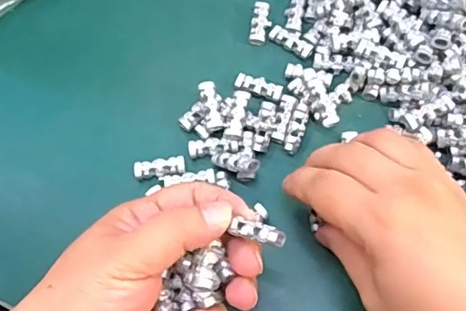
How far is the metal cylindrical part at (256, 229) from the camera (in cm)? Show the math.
Opposite edges: (229, 223), (285, 238)
Real span ≈ 2.6 cm
Apparent span = √((285 - 229)² + (238 - 223)²) = 58 px
Focal length ≈ 530 px
Depth = focal length · real span / apparent span = 530 · 2.6 / 58 = 23.8 cm
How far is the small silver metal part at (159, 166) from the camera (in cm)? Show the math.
Opposite edges: (133, 172), (185, 164)
Real span ≈ 3.1 cm
Apparent span = √((185 - 133)² + (172 - 164)²) = 53 px
Depth = focal length · real span / apparent span = 530 · 3.1 / 53 = 31.0 cm
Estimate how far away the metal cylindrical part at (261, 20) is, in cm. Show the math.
Opposite edges: (265, 2), (256, 44)
Real span ≈ 2.9 cm
Apparent span = √((265 - 256)² + (44 - 2)²) = 43 px
Depth = focal length · real span / apparent span = 530 · 2.9 / 43 = 35.7 cm
